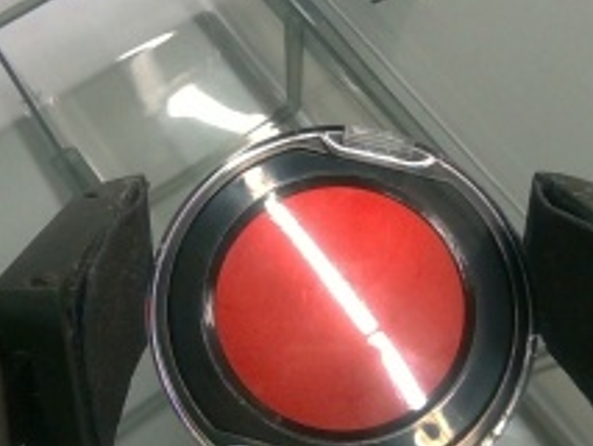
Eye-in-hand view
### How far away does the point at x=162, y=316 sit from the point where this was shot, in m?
~0.086 meters

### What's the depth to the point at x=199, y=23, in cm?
~19.6 centimeters

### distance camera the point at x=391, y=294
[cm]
~8.7 centimeters

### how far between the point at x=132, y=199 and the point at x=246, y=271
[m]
~0.020 meters

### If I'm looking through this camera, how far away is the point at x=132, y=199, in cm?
~9.1 centimeters

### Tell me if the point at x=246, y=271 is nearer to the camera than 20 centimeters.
yes

